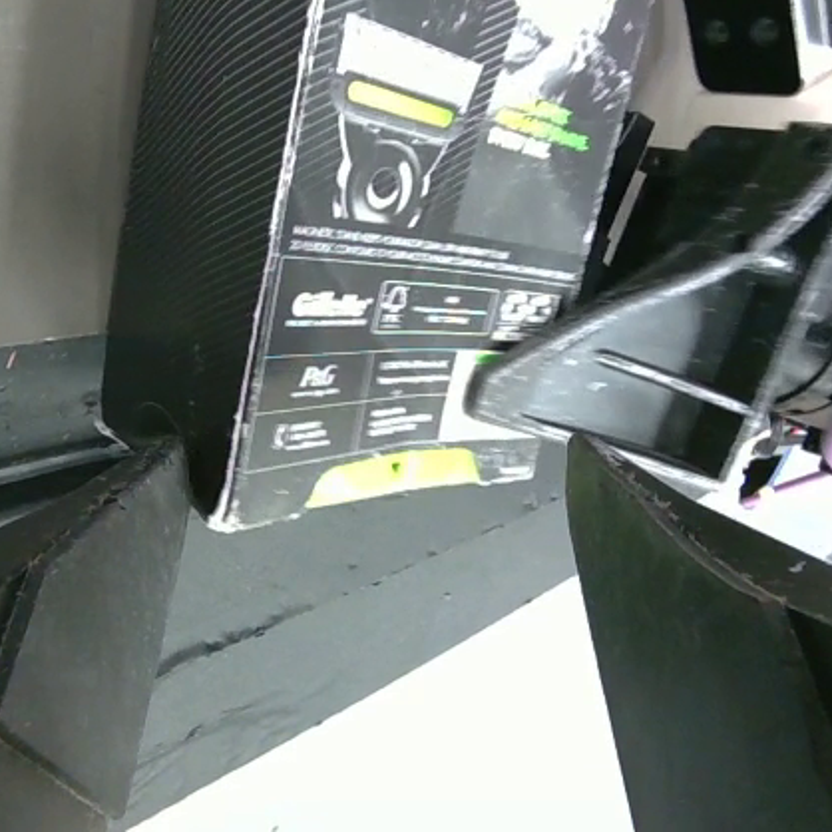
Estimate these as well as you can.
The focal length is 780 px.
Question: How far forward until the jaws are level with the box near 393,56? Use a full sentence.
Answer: The box near 393,56 lies ahead of the gripper tips, along the gripper axis, by 4.7 centimetres.

